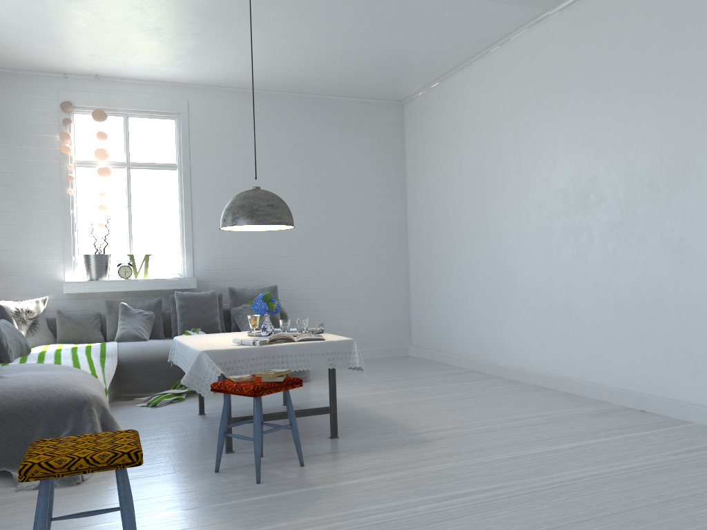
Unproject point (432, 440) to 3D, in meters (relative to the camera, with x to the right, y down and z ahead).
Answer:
(0.56, 1.16, 4.33)

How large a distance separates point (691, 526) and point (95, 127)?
7.22m

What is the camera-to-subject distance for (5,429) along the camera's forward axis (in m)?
3.84

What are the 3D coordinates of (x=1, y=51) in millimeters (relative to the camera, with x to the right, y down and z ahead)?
(-3728, -2377, 6474)

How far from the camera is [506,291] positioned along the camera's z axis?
6.73m

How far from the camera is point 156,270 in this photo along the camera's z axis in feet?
25.2

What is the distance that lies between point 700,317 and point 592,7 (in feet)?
9.41

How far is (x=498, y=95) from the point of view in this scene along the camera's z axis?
22.1 ft

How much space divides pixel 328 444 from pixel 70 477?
64.9 inches

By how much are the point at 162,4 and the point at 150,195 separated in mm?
2721

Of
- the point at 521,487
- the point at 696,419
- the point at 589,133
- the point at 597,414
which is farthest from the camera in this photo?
the point at 589,133

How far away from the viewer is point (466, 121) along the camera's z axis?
7362mm

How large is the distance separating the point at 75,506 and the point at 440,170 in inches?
236

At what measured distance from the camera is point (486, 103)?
697cm

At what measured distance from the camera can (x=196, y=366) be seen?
4116 millimetres

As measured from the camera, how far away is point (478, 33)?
6.42 m

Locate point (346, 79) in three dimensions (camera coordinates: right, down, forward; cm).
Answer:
(-9, -250, 776)

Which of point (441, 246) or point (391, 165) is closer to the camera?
point (441, 246)

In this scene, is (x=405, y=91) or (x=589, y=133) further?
(x=405, y=91)

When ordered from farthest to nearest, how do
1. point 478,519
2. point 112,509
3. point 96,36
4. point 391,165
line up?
point 391,165
point 96,36
point 478,519
point 112,509

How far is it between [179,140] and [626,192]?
530 cm

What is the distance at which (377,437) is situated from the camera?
4.47m

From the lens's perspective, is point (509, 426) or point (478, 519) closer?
point (478, 519)
